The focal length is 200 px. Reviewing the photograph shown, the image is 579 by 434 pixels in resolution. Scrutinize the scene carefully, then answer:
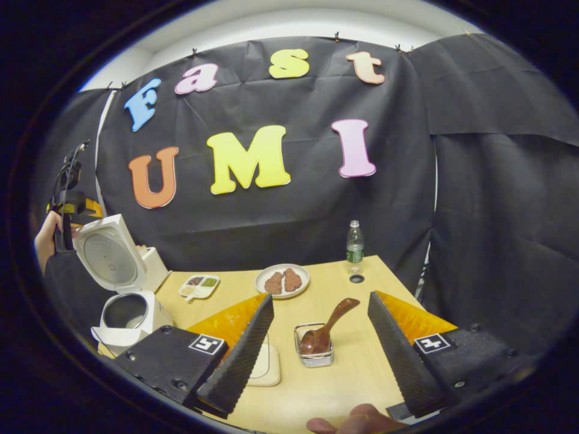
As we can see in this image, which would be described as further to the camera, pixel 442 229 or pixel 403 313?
pixel 442 229

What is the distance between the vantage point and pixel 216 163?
0.779m

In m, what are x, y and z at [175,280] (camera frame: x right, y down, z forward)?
(-0.524, 0.310, 0.708)

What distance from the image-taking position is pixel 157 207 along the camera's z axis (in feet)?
2.517

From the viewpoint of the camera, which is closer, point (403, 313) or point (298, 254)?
point (403, 313)

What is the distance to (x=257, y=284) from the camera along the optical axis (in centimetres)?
64.2

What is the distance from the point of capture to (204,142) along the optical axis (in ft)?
2.467

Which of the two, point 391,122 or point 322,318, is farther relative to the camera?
point 391,122

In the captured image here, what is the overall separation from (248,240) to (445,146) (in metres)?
1.073

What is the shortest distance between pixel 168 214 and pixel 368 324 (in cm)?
92.3

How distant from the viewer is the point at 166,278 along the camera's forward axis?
71.9 centimetres

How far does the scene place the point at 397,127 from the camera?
0.740 meters

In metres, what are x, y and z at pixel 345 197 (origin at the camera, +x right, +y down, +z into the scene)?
(0.243, -0.098, 0.806)

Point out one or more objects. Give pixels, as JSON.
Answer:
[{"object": "wire holder", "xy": [316, 361]}]

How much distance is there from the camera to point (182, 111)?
68.6cm

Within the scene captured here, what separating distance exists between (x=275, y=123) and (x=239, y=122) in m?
0.166

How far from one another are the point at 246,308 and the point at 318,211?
0.719 m

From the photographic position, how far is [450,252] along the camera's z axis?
68.4 centimetres
